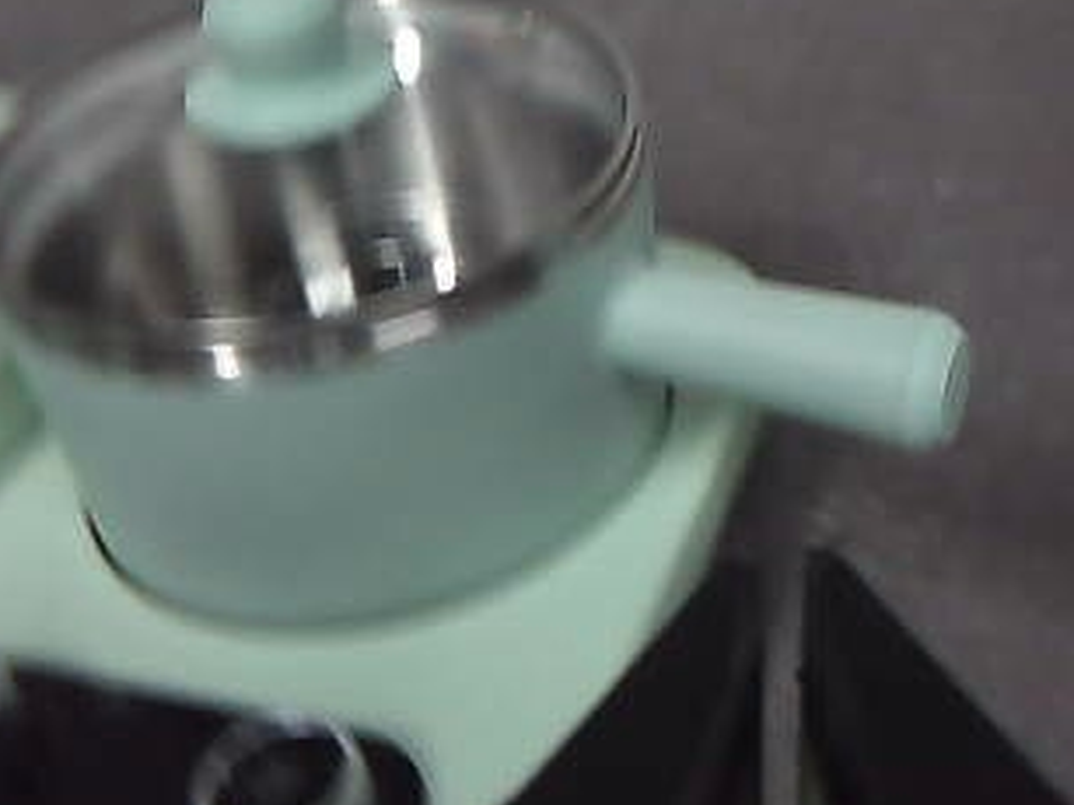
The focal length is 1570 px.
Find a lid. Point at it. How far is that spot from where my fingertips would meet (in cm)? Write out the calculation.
Where the fingertips would meet: at (785, 608), depth ≈ 12.3 cm
Lid: at (306, 180), depth ≈ 36.6 cm
Forward = object depth - fingertip depth = 36.6 - 12.3 = 24.3 cm
Right of the fingertips ≈ -10.9 cm
Down from the fingertips ≈ -4.1 cm
Straight-line distance = √(forward² + right² + down²) = √(24.3² + (-10.9)² + (-4.1)²) = 26.9 cm
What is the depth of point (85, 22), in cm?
76.2
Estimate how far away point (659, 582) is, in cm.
37.6
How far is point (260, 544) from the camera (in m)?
0.350
